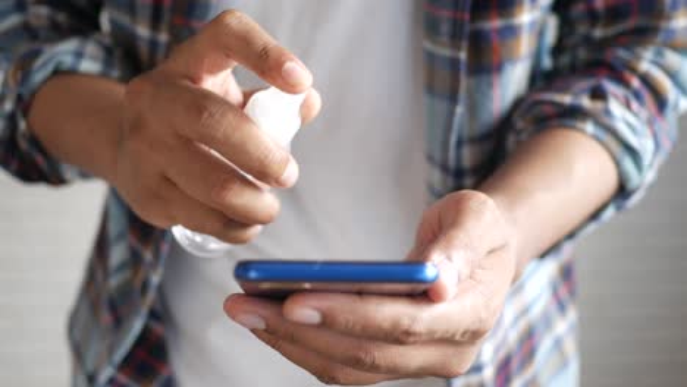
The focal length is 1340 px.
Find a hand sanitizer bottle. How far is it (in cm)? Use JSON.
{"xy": [278, 128], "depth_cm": 61.5}
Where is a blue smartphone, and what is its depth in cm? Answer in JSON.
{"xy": [333, 277], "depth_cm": 50.8}
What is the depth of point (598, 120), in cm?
73.5
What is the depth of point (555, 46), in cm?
83.6
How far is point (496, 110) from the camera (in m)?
0.768
